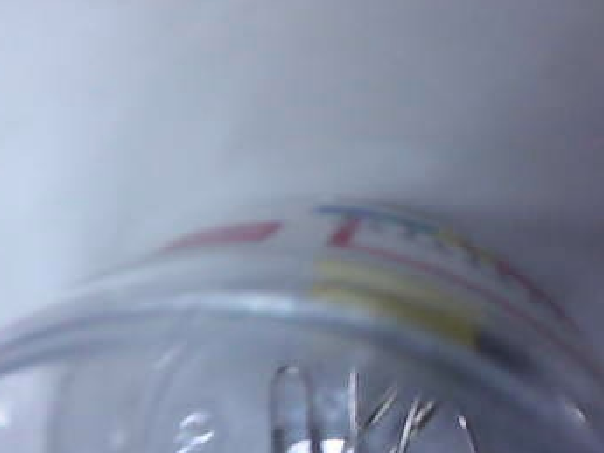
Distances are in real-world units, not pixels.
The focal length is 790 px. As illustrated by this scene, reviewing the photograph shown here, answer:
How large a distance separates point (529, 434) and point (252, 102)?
65mm

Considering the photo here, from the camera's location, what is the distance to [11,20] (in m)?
0.126

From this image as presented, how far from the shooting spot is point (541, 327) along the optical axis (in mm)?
119

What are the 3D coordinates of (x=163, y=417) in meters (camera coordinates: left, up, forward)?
(0.023, -0.032, 0.132)

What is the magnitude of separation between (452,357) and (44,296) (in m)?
0.067

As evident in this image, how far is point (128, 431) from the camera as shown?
0.440ft

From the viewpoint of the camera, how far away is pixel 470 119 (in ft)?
0.383

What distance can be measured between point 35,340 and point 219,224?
3.8 centimetres

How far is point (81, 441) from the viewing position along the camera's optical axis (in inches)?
5.39

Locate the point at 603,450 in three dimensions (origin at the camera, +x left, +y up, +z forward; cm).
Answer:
(-4.5, -3.4, 12.0)

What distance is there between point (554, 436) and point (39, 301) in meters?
0.085

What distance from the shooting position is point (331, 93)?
120 mm

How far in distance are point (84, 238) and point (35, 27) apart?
34mm

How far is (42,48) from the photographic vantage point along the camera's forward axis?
0.412ft

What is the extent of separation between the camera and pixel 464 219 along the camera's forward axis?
0.119 m

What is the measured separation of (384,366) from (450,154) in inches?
1.32

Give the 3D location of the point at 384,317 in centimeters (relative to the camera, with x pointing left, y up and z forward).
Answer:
(-1.2, -1.4, 12.0)

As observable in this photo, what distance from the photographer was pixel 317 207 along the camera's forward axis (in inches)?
4.82
